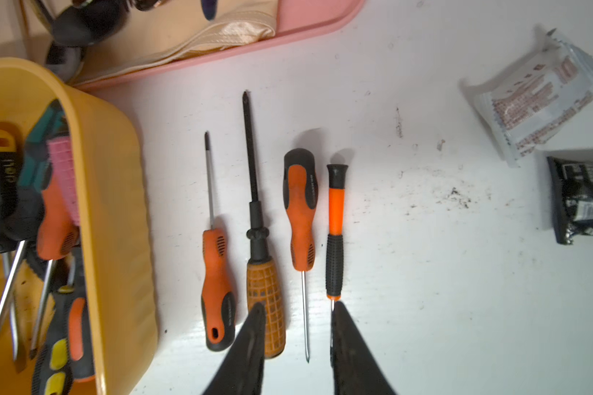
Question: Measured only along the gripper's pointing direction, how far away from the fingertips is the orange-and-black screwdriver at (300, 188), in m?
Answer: 0.083 m

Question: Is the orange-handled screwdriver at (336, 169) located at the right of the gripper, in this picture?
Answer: yep

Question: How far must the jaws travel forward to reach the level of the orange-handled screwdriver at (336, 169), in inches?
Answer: 3.8 in

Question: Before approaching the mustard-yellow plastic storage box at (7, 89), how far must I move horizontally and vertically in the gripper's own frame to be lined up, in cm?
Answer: 22.3 cm to the left, 5.9 cm up

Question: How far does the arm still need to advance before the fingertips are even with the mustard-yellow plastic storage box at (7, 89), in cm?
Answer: 13.2 cm

